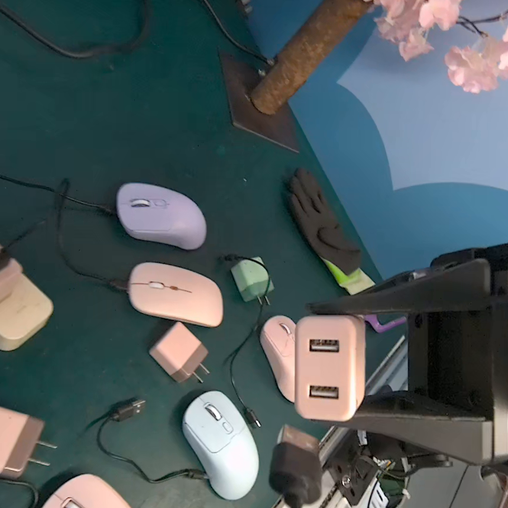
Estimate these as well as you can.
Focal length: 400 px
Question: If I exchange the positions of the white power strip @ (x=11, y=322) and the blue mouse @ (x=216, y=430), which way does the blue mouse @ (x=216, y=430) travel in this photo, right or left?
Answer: left

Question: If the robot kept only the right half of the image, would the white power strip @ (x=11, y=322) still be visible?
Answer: no

